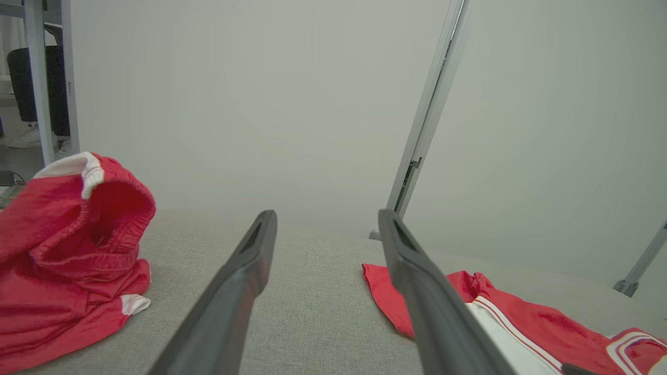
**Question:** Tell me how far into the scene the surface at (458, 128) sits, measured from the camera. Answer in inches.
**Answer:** 29.6in

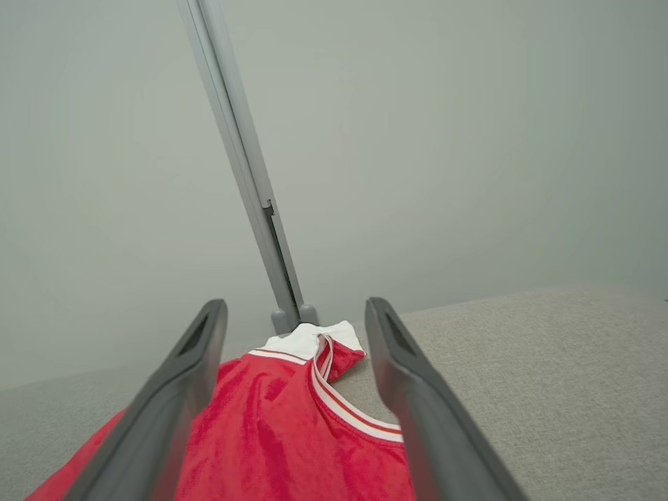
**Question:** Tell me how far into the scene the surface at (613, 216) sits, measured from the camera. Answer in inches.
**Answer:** 30.1in

